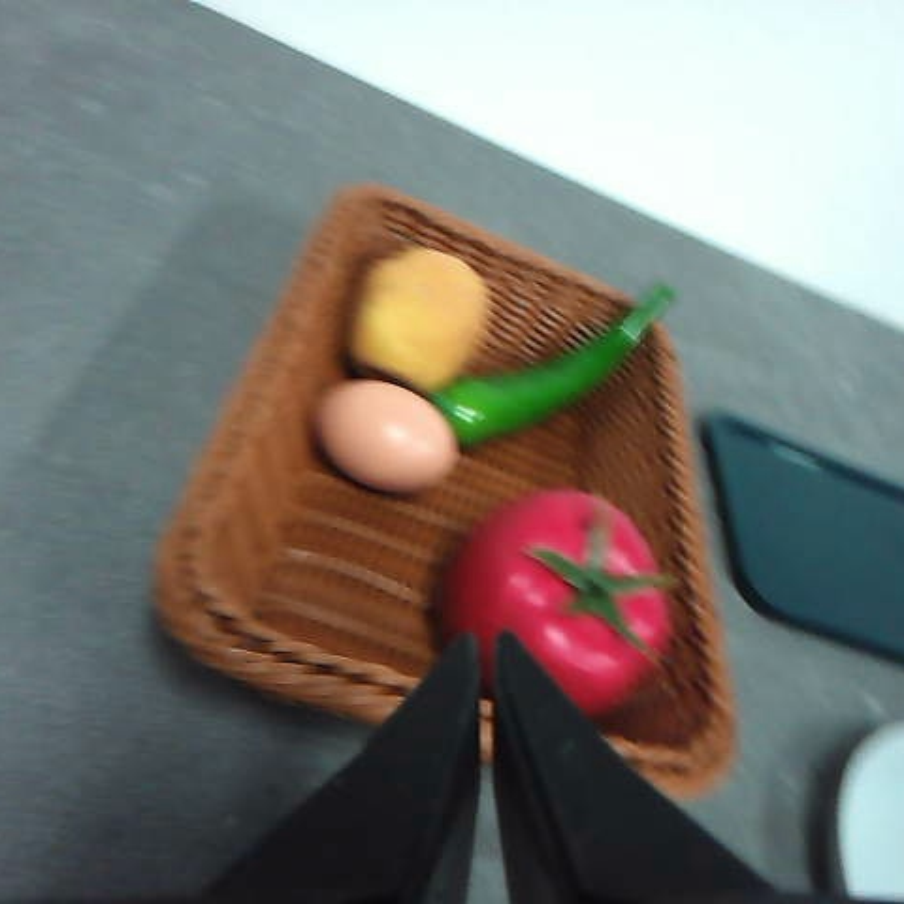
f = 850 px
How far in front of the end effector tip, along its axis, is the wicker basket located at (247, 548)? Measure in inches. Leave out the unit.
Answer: 6.4
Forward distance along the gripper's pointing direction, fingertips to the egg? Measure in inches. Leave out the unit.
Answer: 8.6
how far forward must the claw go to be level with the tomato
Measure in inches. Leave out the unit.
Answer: 5.7
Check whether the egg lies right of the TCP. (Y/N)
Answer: N
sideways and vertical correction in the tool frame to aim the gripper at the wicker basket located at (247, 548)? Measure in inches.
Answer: left by 3.3, down by 2.5
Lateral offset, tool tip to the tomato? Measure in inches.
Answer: right by 0.9
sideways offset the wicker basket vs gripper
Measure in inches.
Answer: left by 3.3
